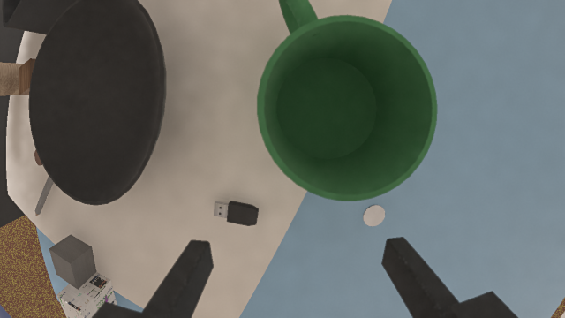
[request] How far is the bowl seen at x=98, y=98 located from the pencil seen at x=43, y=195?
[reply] 0.167 meters
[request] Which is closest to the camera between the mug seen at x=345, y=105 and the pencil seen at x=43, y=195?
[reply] the mug
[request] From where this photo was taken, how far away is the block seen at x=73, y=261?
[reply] 0.183 meters
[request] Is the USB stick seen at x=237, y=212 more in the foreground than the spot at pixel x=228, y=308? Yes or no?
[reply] yes
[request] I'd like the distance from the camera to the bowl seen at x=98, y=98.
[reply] 0.177 meters
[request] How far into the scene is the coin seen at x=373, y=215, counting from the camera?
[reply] 0.193 meters
